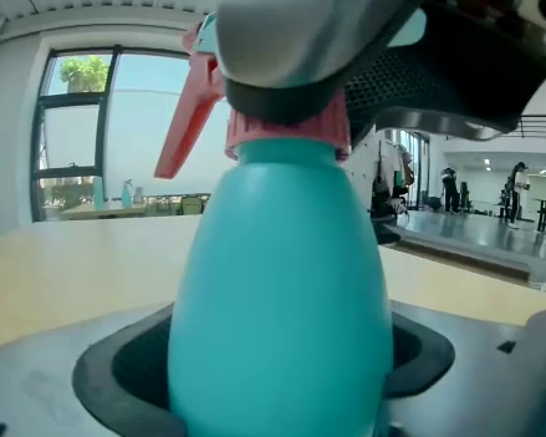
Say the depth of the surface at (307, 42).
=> The surface at (307, 42) is at a depth of 0.08 m.
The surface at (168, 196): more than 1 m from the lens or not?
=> yes
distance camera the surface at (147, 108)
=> Seen from the camera, the surface at (147, 108) lies at a depth of 1.84 m.
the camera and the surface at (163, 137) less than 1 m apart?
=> no
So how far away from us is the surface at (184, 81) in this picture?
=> From the viewpoint of this photo, the surface at (184, 81) is 1.96 m away.
